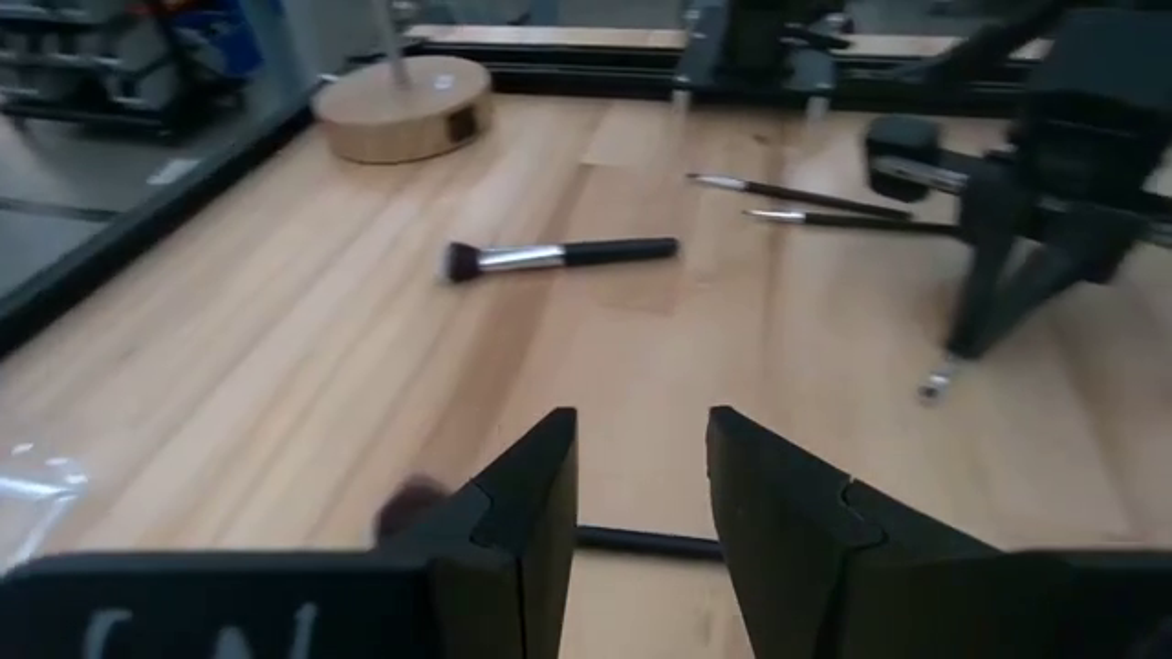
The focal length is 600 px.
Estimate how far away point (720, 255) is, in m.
0.341
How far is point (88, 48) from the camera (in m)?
2.168
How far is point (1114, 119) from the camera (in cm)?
23.7
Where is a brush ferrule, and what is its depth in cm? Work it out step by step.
Pixel: (539, 255)
Edges: (478, 261), (562, 255)
Apparent size = √((562 − 478)² + (261 − 255)²) = 84 px
Actual size ≈ 4.8 cm
Depth = focal length × actual size / apparent size = 600 × 4.8 / 84 = 34.3 cm
